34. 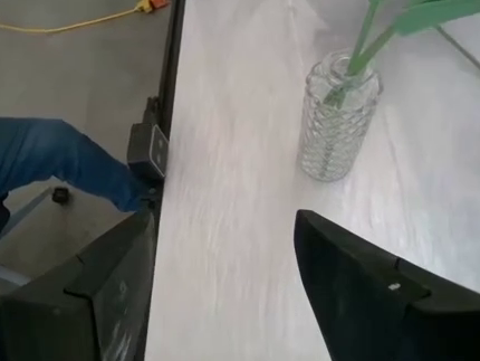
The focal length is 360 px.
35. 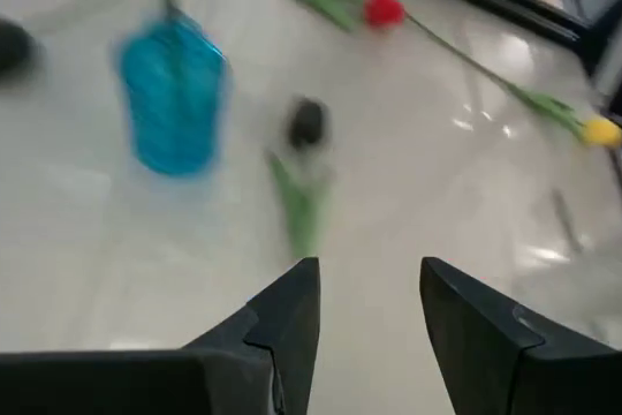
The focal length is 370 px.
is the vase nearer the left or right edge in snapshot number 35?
left
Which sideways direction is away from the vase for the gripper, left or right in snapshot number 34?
left
